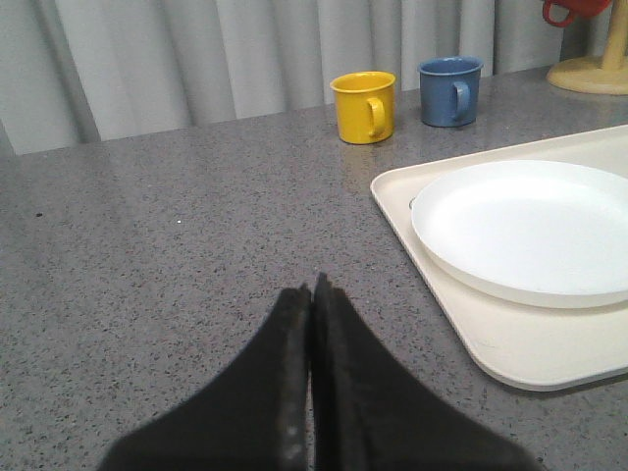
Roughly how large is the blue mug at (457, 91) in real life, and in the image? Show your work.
True size ≈ 6.8 cm
Edge pixels: (420, 91), (478, 91)
Size in pixels = 478 - 420 = 58 px
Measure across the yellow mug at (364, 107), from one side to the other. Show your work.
True size ≈ 6.9 cm
Edge pixels: (336, 107), (393, 107)
Size in pixels = 393 - 336 = 57 px
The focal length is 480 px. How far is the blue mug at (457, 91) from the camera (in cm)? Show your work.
Depth = focal length × true size / size in pixels = 480 × 6.8 / 58 = 56.3 cm
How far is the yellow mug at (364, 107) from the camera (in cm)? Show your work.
Depth = focal length × true size / size in pixels = 480 × 6.9 / 57 = 58.1 cm
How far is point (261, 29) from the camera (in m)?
0.674
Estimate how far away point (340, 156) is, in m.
0.562
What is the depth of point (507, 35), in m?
0.741
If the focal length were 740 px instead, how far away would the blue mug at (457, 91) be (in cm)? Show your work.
Depth = focal length × true size / size in pixels = 740 × 6.8 / 58 = 86.8 cm
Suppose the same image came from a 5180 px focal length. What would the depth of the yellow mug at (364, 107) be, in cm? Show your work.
Depth = focal length × true size / size in pixels = 5180 × 6.9 / 57 = 627.1 cm
